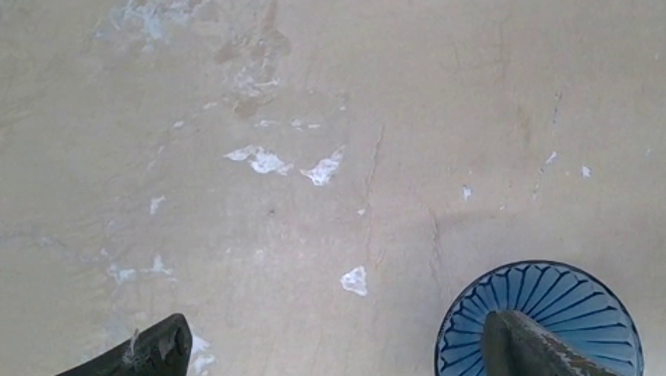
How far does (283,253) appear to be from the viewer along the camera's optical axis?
0.371 metres

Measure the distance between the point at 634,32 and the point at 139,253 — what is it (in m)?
0.330

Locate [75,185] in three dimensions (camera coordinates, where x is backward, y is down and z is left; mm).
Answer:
(-395, -1, 162)

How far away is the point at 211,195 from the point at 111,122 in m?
0.080

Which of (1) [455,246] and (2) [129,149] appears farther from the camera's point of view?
(2) [129,149]

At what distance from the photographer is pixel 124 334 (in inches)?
14.97

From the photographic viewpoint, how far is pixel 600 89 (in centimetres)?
35.2

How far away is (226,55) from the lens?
1.274 feet

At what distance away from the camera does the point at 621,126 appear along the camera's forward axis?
348 millimetres

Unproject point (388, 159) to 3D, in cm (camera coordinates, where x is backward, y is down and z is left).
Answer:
(-36.7, -1.7, -3.4)

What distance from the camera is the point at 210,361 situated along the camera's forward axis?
371 millimetres

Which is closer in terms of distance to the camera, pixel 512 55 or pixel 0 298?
pixel 512 55

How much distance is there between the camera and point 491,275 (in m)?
0.275

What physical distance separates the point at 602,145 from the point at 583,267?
0.073m

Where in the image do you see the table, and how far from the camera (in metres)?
(330, 337), 0.361 metres

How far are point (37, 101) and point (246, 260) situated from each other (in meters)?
0.171

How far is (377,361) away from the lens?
1.166 ft
